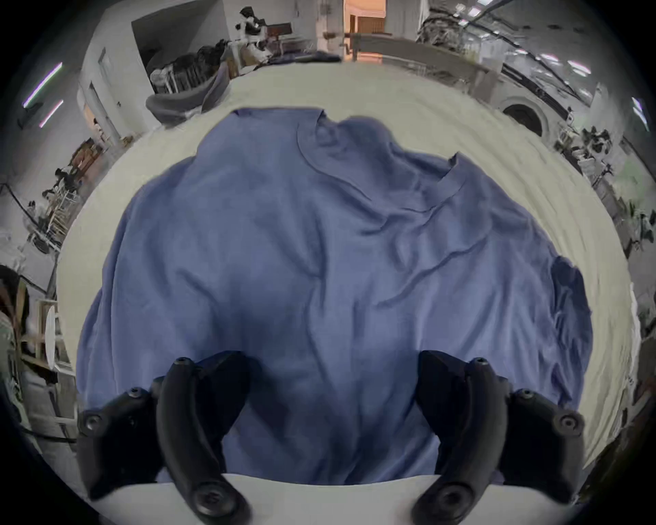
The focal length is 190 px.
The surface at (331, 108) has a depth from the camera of 21.1 cm.
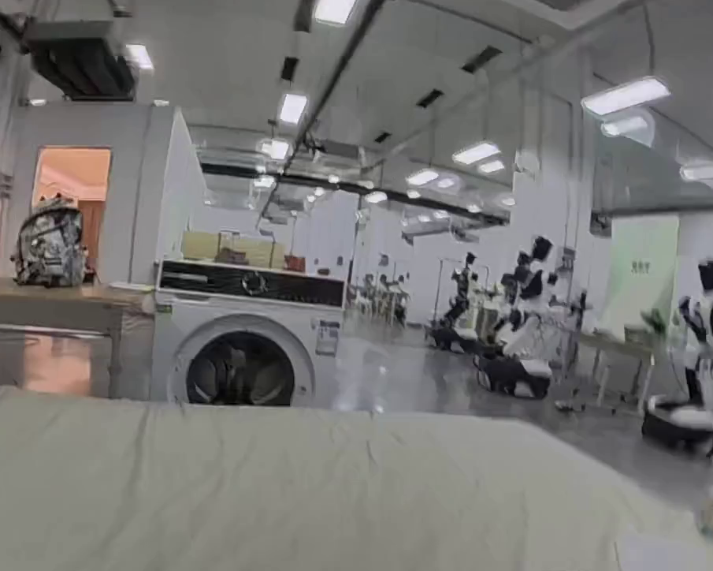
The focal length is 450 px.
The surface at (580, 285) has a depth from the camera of 652.9 cm.
